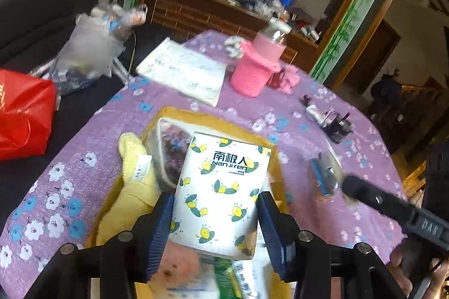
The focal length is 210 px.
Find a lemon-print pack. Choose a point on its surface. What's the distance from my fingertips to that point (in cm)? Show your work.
Where the fingertips would meet: at (215, 197), depth ~ 13.1 cm
Lemon-print pack: at (222, 176), depth ~ 11.4 cm
Ahead = object depth - fingertip depth = 11.4 - 13.1 = -1.7 cm
Right of the fingertips ~ 0.4 cm
Down from the fingertips ~ -1.6 cm
Total distance = sqrt(ahead**2 + right**2 + down**2) = sqrt((-1.7)**2 + 0.4**2 + (-1.6)**2) = 2.4 cm
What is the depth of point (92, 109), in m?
0.68
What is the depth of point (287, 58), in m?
1.17
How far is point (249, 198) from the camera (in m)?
0.11
